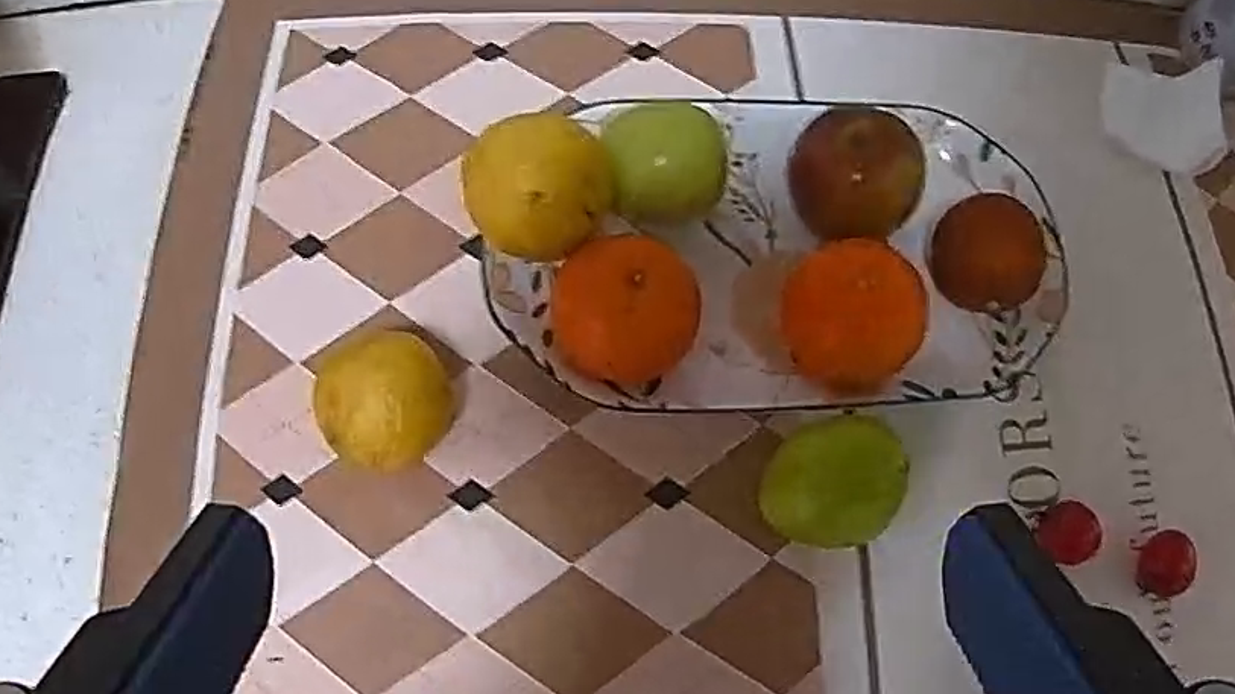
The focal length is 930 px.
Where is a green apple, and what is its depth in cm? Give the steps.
Location: (666, 146)
Endpoints: (659, 102), (674, 221)
Size in the image = √((674 − 659)² + (221 − 102)²) = 120 px
Actual size ≈ 5.3 cm
Depth = focal length × actual size ÷ size in the image = 930 × 5.3 ÷ 120 = 41.1 cm
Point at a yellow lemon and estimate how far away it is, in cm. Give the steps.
Location: (538, 173)
Endpoints: (462, 186), (612, 186)
Size in the image = 612 − 462 = 150 px
Actual size ≈ 6.2 cm
Depth = focal length × actual size ÷ size in the image = 930 × 6.2 ÷ 150 = 38.4 cm
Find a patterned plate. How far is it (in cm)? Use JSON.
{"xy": [749, 242], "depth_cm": 43.7}
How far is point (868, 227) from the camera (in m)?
0.40
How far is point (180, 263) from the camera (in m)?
0.43
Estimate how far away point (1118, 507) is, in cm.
38.4
